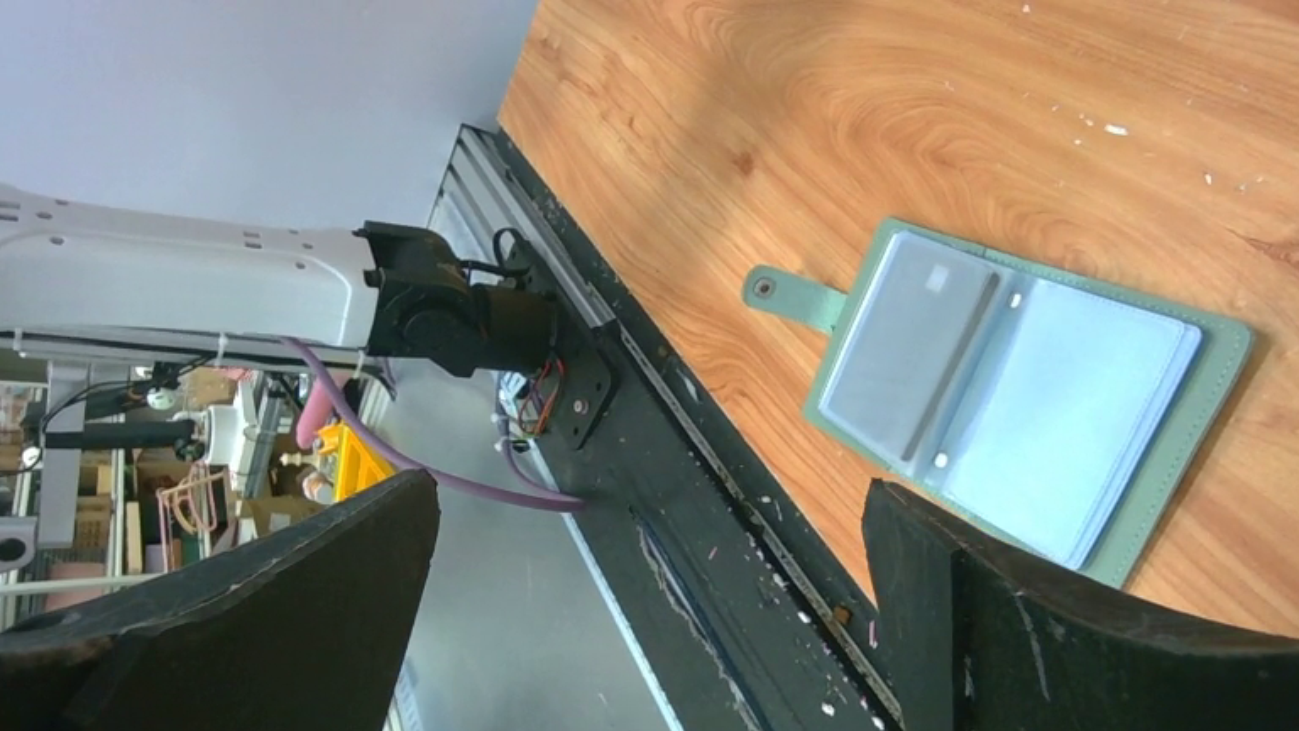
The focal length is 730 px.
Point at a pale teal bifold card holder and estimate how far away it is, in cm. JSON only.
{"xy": [1019, 381], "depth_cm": 27.9}
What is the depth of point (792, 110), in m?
0.39
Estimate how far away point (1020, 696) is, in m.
0.08
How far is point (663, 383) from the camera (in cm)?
46.9
